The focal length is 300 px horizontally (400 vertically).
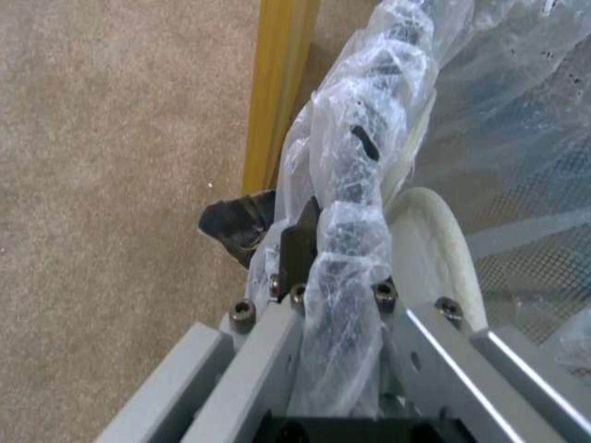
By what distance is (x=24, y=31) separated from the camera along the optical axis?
1.626 feet

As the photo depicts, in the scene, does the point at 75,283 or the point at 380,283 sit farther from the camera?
the point at 75,283

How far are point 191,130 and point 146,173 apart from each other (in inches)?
3.63

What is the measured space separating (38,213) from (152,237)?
144mm

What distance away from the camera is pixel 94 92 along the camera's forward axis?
0.483 m

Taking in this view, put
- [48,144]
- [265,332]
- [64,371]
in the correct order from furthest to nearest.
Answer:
[48,144]
[64,371]
[265,332]

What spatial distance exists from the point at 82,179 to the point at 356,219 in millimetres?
451

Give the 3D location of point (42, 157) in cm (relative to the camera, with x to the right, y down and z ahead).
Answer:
(-35.2, -6.5, 41.8)

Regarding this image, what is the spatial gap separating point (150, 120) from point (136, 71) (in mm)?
93

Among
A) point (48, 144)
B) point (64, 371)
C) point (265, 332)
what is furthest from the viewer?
point (48, 144)

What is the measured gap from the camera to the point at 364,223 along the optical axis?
9.9cm

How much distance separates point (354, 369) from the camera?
86 mm

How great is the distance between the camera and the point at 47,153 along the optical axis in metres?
0.423

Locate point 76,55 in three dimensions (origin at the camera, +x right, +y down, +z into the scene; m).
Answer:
(-0.365, -0.207, 0.502)

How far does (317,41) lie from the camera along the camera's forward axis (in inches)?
25.95

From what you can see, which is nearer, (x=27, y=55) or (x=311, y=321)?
(x=311, y=321)

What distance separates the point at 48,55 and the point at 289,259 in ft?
1.921

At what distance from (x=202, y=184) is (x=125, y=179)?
106mm

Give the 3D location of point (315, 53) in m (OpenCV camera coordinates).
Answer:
(0.047, -0.266, 0.642)

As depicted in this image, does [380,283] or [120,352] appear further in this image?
[120,352]

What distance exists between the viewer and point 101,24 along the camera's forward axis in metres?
0.542

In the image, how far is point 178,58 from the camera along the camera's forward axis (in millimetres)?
554

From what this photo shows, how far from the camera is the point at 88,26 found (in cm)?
53.4
